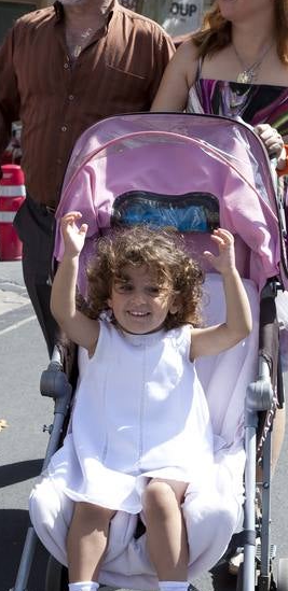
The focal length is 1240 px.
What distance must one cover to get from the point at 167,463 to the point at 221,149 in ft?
3.26

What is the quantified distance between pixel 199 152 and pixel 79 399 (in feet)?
2.79

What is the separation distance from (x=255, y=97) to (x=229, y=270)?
913mm

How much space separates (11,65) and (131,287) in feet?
5.31

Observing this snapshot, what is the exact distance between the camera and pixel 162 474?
3.14 meters

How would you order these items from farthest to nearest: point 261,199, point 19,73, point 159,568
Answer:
point 19,73 → point 261,199 → point 159,568

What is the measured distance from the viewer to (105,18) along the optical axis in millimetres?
4414

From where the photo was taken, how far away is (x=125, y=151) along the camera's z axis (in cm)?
376

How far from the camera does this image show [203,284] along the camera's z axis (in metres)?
3.71

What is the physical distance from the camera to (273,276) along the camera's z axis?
3.66m

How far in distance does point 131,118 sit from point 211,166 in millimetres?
281

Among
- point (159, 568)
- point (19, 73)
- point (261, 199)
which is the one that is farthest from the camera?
point (19, 73)

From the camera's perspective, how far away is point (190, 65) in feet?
13.6

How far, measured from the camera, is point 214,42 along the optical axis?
163 inches

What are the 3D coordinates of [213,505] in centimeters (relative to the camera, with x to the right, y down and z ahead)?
(17, 52, 305)

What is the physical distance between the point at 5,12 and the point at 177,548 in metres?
22.6

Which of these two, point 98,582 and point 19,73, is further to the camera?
point 19,73

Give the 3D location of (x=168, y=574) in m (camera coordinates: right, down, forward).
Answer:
(0.06, 0.68, 2.98)

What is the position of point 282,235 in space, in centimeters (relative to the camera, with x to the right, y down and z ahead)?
(40, -18, 363)

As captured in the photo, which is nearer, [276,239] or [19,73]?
[276,239]

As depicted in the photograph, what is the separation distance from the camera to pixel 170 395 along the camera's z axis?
3.34 metres

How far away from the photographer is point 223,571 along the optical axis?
4.19 metres
